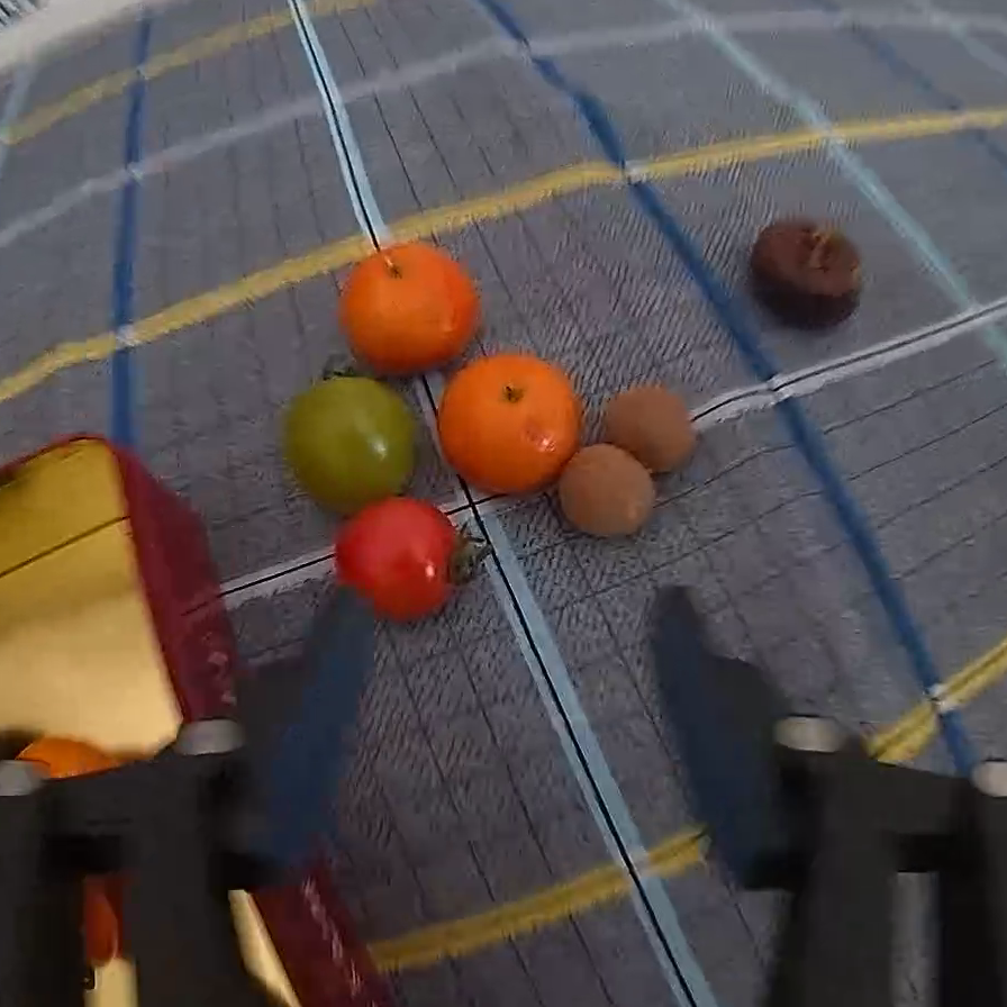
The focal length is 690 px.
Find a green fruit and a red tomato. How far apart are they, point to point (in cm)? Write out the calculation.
Green fruit: at (346, 431), depth: about 17.3 cm
Red tomato: at (402, 553), depth: about 16.3 cm
Difference in the image plane: about 3.3 cm
Depth difference = 17.3 - 16.3 = 1.0 cm
Distance = sqrt(difference in the image plane^2 + depth difference^2) = sqrt(3.3^2 + 1.0^2) = 3.4 cm
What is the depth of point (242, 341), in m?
0.228
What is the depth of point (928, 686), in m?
0.163
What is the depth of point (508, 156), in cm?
26.9
